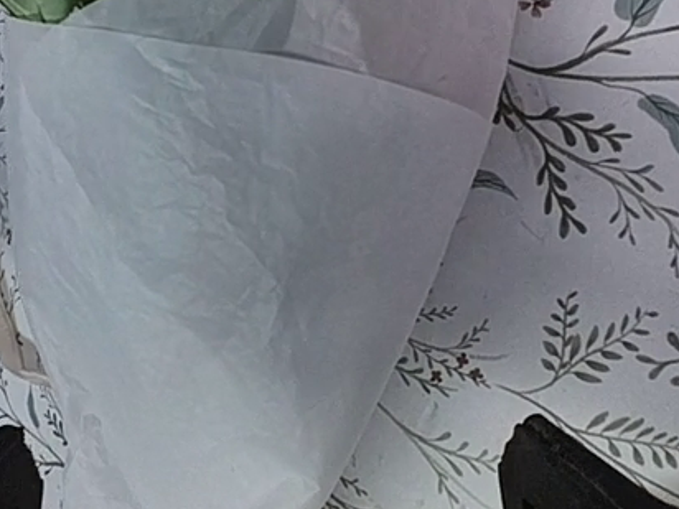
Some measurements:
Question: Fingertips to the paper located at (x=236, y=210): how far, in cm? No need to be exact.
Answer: About 5cm straight-line.

